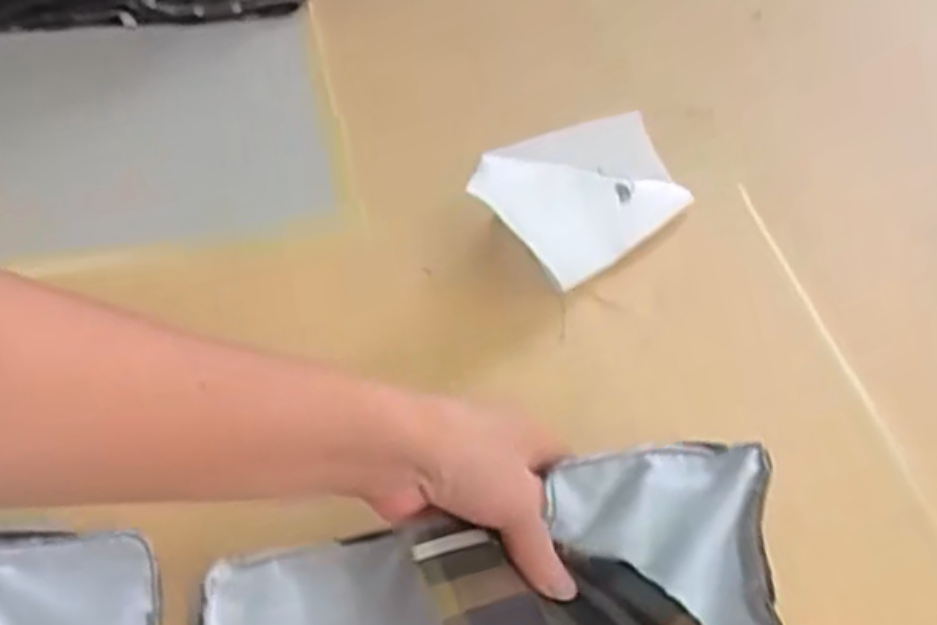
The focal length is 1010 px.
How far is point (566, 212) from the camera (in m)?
0.567
